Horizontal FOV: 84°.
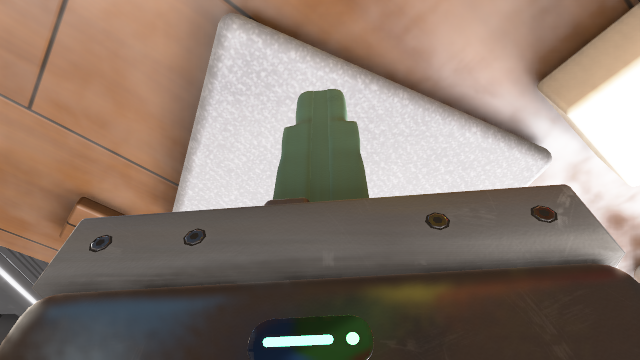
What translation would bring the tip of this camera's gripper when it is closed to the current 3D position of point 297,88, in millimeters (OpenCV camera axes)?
(-14, -22, 47)

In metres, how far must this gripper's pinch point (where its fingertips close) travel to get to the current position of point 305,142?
0.044

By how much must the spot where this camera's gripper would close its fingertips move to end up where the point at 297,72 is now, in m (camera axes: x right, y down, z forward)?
(-0.014, -0.030, 0.041)

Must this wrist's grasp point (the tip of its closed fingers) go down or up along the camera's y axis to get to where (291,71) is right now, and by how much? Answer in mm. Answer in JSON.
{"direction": "up", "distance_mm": 30}

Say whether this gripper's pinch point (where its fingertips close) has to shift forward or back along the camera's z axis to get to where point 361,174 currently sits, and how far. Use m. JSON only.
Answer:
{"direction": "back", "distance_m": 0.055}

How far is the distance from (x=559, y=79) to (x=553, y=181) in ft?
0.327

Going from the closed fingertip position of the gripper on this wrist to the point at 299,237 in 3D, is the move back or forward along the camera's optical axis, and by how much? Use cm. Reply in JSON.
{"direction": "back", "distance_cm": 8.9}

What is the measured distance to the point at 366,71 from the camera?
0.689 feet

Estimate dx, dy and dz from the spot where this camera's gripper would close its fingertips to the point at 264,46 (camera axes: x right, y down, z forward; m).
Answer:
(-0.031, -0.041, 0.032)

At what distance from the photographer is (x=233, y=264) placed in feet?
0.223

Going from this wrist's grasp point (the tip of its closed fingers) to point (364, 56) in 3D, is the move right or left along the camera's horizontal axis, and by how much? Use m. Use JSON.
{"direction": "right", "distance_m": 0.026}

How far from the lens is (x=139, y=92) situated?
0.746 feet

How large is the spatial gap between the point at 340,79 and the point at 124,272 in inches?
6.45

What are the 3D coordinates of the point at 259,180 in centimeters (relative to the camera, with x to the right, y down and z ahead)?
(-4.3, 0.0, 25.1)

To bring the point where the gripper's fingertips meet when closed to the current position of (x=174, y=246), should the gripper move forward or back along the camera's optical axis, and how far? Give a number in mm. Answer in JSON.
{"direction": "back", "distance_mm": 88}

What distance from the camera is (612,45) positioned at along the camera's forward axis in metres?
0.195

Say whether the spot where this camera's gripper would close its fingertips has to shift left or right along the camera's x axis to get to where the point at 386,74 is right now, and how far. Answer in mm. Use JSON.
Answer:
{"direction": "right", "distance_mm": 41}

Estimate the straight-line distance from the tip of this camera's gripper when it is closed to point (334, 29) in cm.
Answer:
7.1

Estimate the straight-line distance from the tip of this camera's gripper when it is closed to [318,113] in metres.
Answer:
0.024

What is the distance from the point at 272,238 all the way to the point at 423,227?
30 millimetres
